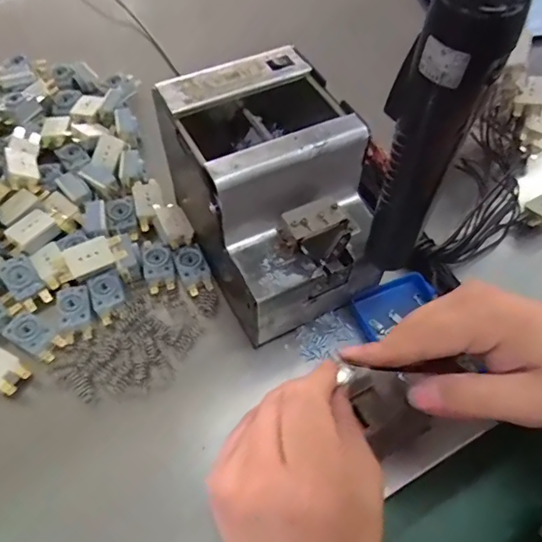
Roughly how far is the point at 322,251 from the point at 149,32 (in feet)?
1.532

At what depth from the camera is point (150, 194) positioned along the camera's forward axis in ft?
1.508

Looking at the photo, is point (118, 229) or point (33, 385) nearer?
point (33, 385)

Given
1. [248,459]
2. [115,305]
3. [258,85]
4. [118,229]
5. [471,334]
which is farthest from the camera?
[118,229]

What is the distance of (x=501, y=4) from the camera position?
175 mm

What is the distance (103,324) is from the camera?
39.6 centimetres

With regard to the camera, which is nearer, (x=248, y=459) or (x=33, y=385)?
(x=248, y=459)

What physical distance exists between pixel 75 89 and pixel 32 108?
0.212 feet

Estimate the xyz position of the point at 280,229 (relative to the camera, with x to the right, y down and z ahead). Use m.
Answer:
(0.007, -0.031, 0.347)

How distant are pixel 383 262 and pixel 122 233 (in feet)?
0.807

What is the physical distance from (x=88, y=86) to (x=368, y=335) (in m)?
0.434

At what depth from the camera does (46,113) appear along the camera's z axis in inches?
20.95

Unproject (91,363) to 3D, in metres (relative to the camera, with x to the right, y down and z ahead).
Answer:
(-0.146, 0.076, 0.380)

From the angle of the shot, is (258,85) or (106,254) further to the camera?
(106,254)

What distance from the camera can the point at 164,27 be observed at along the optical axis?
2.065 ft

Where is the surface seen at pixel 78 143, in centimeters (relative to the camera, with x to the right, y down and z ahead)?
(-20.4, -13.5, 49.2)

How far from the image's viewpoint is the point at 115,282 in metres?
0.407

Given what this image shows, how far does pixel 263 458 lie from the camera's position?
0.201 m

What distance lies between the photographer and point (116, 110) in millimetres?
525

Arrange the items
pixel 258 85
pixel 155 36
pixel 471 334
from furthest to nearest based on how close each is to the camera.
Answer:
pixel 155 36, pixel 258 85, pixel 471 334

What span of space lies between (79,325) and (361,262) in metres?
0.239

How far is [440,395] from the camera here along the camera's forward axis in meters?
0.239

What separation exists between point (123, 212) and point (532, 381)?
1.212 feet
